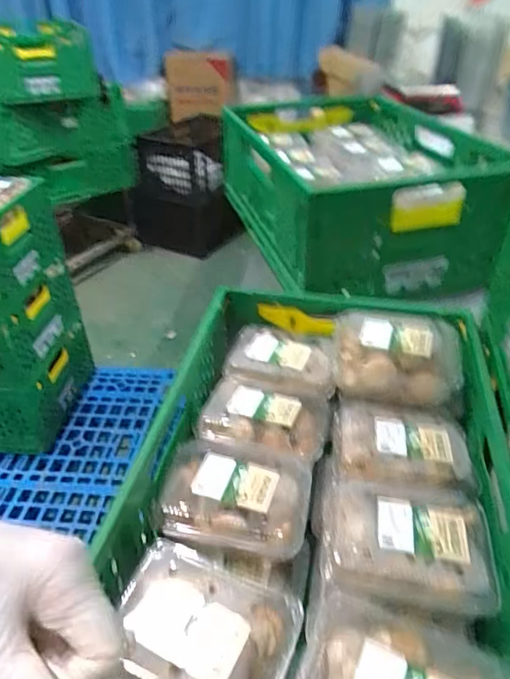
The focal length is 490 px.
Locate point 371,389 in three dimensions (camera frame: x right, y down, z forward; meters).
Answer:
(0.165, 0.071, 0.697)

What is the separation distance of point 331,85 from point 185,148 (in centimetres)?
81.7

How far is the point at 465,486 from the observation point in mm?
582

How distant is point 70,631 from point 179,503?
368 mm

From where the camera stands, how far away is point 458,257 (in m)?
0.882

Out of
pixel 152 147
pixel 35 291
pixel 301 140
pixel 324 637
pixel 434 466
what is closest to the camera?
pixel 324 637

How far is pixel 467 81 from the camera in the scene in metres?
2.422

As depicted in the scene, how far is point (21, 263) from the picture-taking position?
1.230 metres

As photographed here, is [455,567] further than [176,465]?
No

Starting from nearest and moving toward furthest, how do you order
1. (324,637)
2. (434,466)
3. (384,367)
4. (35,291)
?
(324,637)
(434,466)
(384,367)
(35,291)

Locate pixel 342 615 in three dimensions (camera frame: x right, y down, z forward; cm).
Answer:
(8.4, 26.4, 47.2)

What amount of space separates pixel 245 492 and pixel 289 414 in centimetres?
13.5

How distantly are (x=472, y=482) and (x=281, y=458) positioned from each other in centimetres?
22.9

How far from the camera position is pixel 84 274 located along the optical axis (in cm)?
244.9

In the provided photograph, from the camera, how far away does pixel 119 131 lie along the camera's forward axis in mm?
2158

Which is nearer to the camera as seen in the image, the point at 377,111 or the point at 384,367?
the point at 384,367

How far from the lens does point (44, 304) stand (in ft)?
4.450

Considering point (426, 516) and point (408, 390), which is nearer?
point (426, 516)

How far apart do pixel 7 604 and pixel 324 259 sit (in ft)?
2.343

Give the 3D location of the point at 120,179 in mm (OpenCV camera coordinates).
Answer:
(-642, -764, 2354)

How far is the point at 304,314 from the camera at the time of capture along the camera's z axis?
2.696ft

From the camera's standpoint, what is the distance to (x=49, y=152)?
2099 millimetres

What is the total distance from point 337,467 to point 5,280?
901mm
